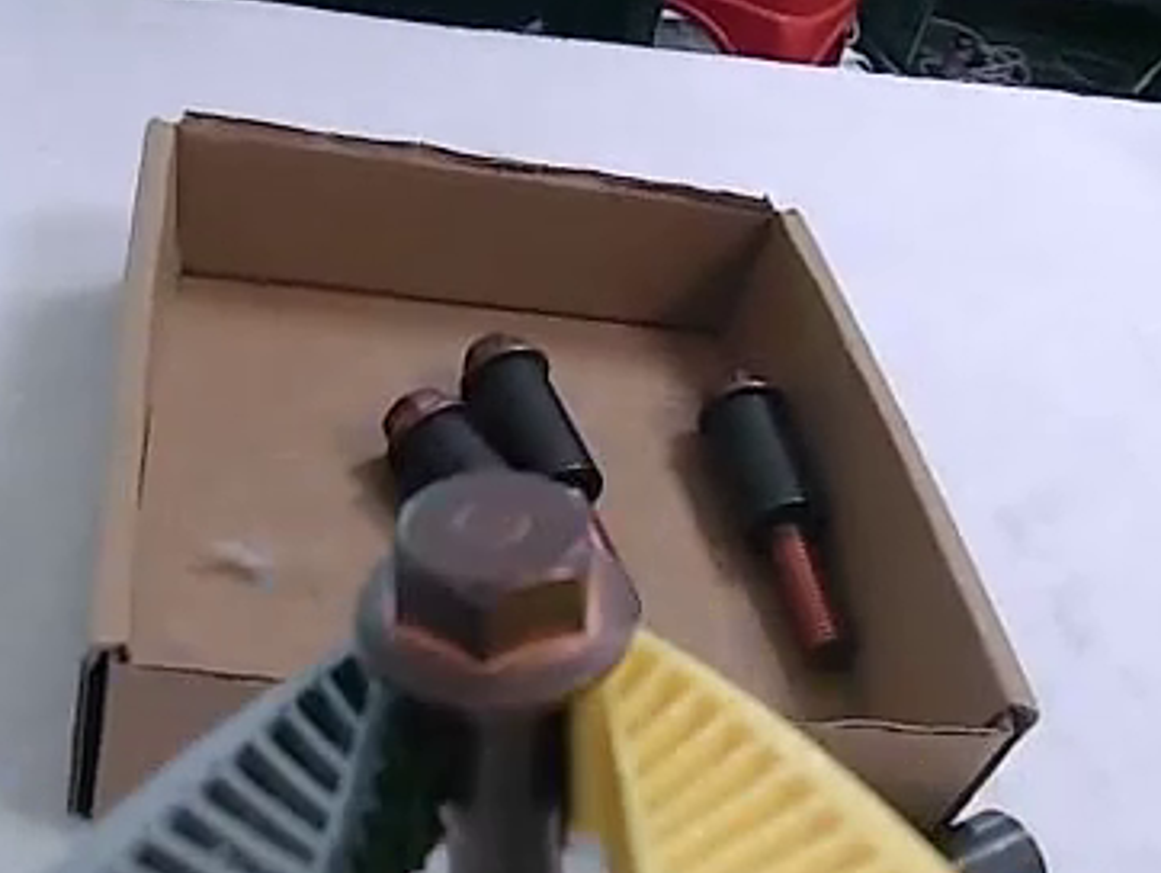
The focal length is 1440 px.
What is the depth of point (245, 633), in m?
0.267
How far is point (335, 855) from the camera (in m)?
0.099
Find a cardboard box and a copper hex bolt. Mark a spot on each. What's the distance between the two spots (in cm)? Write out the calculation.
Cardboard box: at (315, 277), depth: about 34.9 cm
Copper hex bolt: at (745, 422), depth: about 32.5 cm
Gap in the image plane: about 10.6 cm
Depth gap = 34.9 - 32.5 = 2.4 cm
Straight-line distance = sqrt(gap in the image plane^2 + depth gap^2) = sqrt(10.6^2 + 2.4^2) = 10.9 cm
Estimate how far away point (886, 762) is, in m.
0.246
